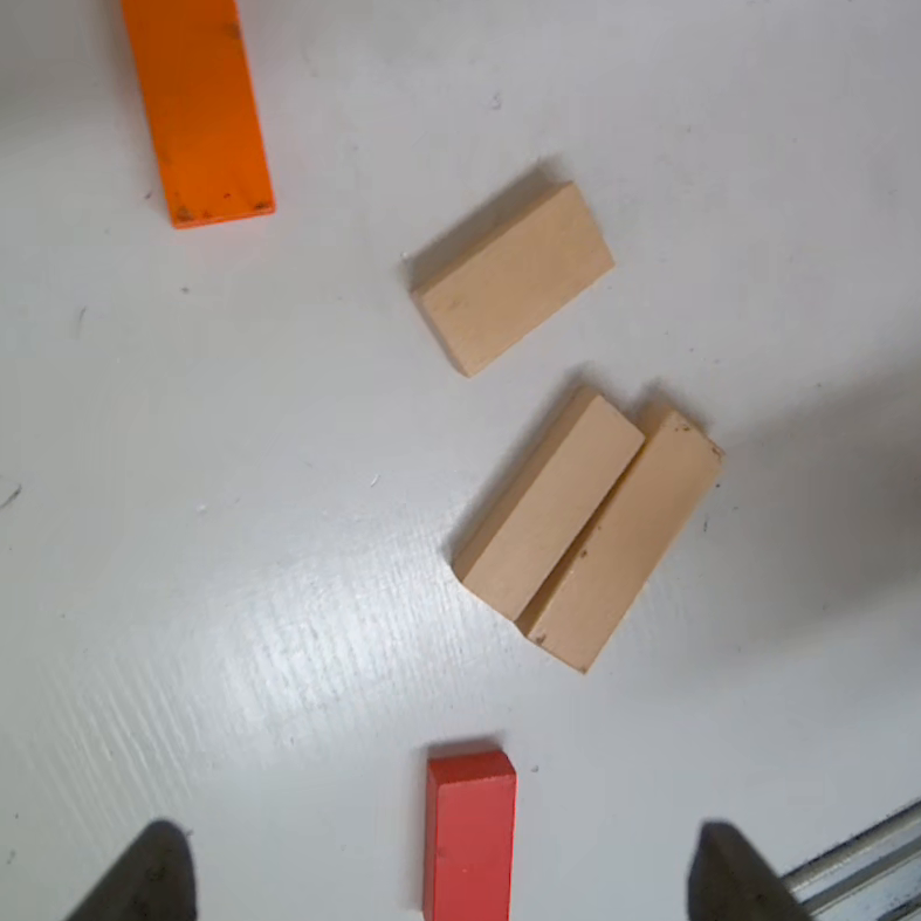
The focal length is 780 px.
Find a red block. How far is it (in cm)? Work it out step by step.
Pixel: (467, 782)
Endpoints: (426, 846), (513, 848)
Size in the image = sqrt((513 - 426)**2 + (848 - 846)**2) = 87 px
Physical size ~ 3.1 cm
Distance from the camera = focal length * physical size / size in the image = 780 * 3.1 / 87 = 27.8 cm
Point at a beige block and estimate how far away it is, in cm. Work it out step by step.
Pixel: (514, 548)
Endpoints: (479, 595), (615, 408)
Size in the image = sqrt((615 - 479)**2 + (595 - 408)**2) = 231 px
Physical size ~ 7.3 cm
Distance from the camera = focal length * physical size / size in the image = 780 * 7.3 / 231 = 24.6 cm
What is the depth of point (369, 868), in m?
0.281
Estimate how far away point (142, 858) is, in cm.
8.5
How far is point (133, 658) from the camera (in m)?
0.244
